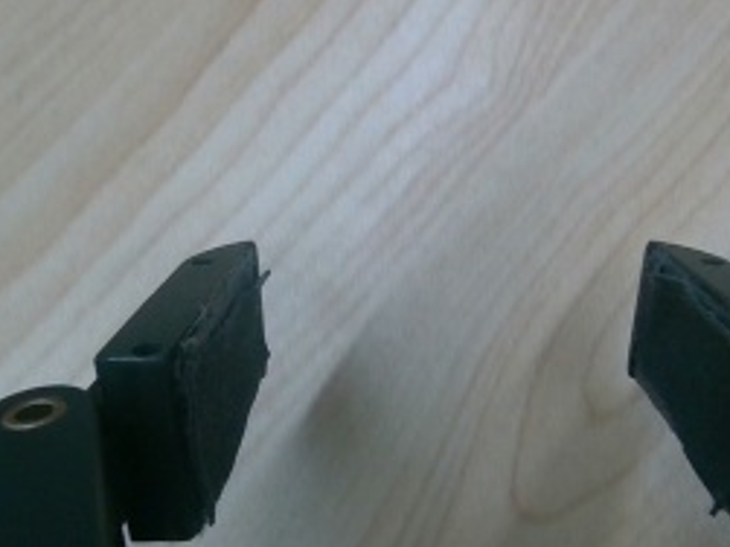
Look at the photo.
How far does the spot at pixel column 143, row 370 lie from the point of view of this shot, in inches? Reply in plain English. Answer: In this image, the depth of the spot at pixel column 143, row 370 is roughly 2.8 inches.
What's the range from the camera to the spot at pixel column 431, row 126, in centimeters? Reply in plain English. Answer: In this image, the depth of the spot at pixel column 431, row 126 is roughly 13.7 centimeters.
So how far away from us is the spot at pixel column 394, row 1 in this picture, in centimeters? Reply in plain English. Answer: Measured from the camera, the spot at pixel column 394, row 1 is 15.2 centimeters away.
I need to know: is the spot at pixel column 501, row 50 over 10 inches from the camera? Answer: no
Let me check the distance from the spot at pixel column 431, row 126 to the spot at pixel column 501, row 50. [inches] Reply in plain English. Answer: The 3D distance between the spot at pixel column 431, row 126 and the spot at pixel column 501, row 50 comes to 1.0 inches.
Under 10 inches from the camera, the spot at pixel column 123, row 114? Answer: yes
